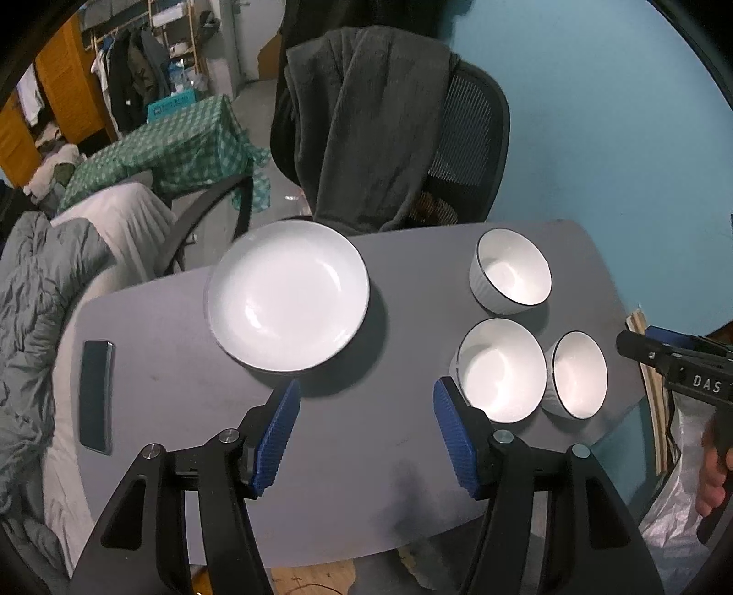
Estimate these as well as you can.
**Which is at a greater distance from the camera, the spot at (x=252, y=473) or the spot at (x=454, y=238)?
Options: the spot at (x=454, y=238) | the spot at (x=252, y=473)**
the spot at (x=454, y=238)

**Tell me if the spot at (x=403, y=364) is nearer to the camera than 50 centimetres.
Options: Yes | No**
Yes

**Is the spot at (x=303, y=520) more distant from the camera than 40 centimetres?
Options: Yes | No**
No

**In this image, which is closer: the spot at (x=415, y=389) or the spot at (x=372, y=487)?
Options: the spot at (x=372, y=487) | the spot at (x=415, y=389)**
the spot at (x=372, y=487)

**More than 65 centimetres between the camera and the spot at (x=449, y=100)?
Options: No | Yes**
No

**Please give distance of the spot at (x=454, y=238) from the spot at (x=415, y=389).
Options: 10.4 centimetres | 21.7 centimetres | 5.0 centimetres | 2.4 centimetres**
21.7 centimetres

